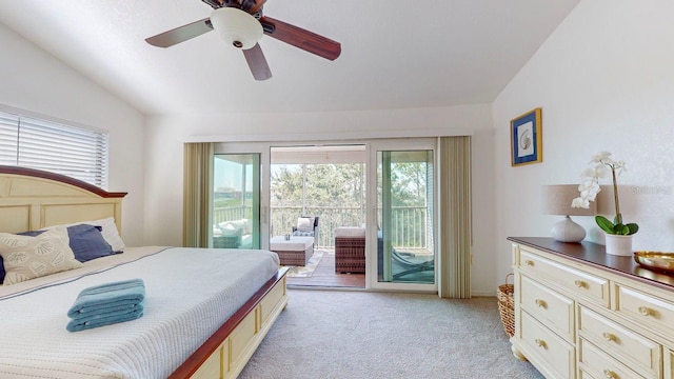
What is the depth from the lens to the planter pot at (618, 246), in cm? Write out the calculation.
Edge pixels: (605, 245), (632, 245)
Actual size across the line of sight ≈ 14.7 cm
Size in the image = 632 − 605 = 27 px
Focal length ≈ 280 px
Depth = focal length × actual size ÷ size in the image = 280 × 14.7 ÷ 27 = 152.4 cm
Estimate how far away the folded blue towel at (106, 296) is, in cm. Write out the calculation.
Edge pixels: (69, 309), (145, 296)
Actual size across the line of sight ≈ 35.3 cm
Size in the image = √((145 − 69)² + (309 − 296)²) = 77 px
Depth = focal length × actual size ÷ size in the image = 280 × 35.3 ÷ 77 = 128.4 cm
